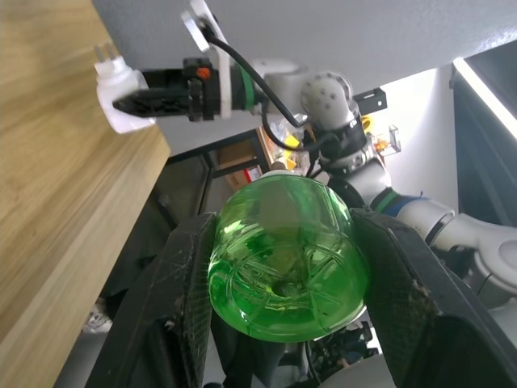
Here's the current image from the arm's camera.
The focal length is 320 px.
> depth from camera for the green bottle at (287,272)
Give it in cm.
8.5
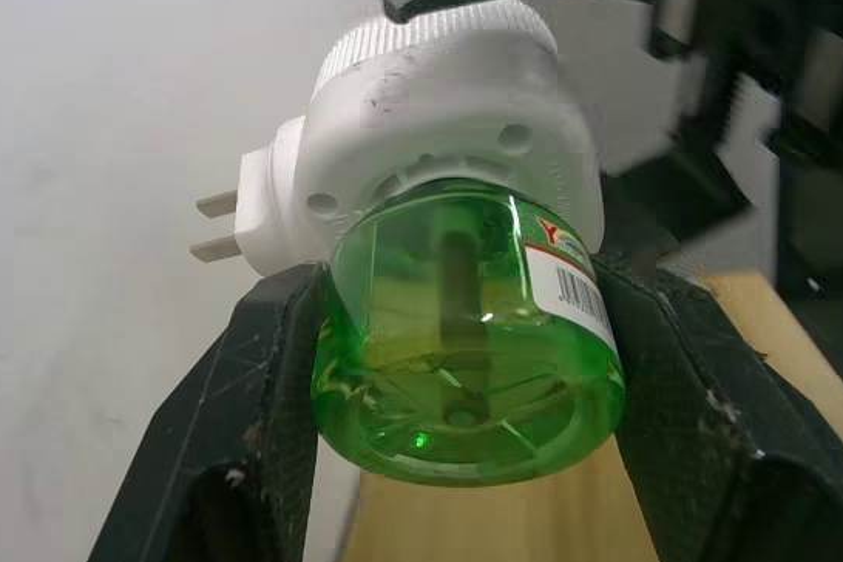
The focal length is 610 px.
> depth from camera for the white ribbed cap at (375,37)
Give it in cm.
10.9
